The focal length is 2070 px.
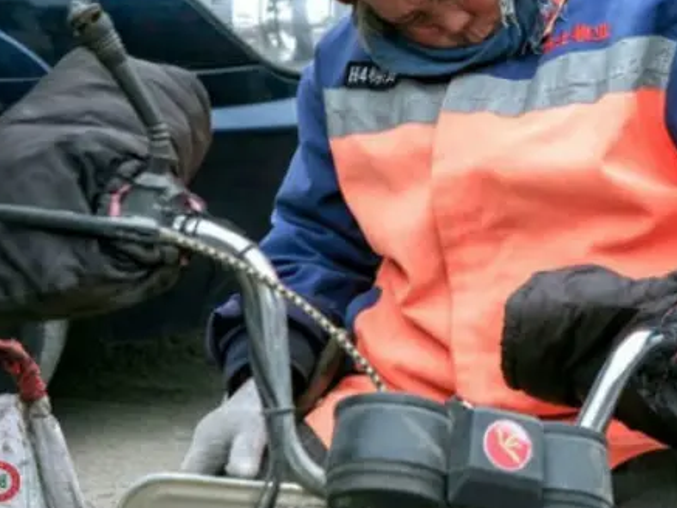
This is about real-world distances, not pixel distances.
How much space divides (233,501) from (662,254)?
56 cm

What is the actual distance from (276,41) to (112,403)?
1.18 meters

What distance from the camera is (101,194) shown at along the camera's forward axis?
1963mm

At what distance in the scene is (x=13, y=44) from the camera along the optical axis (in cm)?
425

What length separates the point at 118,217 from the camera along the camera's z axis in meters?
1.90

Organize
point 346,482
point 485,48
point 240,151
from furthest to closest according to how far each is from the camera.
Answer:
point 240,151
point 485,48
point 346,482

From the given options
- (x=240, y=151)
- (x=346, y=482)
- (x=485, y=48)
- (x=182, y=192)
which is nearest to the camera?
(x=346, y=482)

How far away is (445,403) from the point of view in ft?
5.56

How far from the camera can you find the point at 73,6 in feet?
6.17

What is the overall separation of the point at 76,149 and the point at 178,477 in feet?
1.12

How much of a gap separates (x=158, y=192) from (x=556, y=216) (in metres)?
0.51

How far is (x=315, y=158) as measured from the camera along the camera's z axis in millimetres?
2579

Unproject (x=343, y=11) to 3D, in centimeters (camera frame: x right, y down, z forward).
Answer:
(1, -54, 458)

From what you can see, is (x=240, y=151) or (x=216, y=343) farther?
(x=240, y=151)

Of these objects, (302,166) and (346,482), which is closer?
(346,482)

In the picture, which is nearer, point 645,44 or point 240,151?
point 645,44

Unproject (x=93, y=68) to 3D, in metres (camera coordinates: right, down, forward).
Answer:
(-0.25, -0.19, 2.11)

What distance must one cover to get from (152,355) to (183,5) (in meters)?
1.50

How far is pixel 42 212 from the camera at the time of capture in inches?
73.3

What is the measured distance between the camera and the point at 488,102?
2306mm

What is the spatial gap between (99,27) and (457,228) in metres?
0.60

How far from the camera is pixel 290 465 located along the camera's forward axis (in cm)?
184

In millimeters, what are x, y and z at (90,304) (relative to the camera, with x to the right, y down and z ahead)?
(-230, 47, 1933)
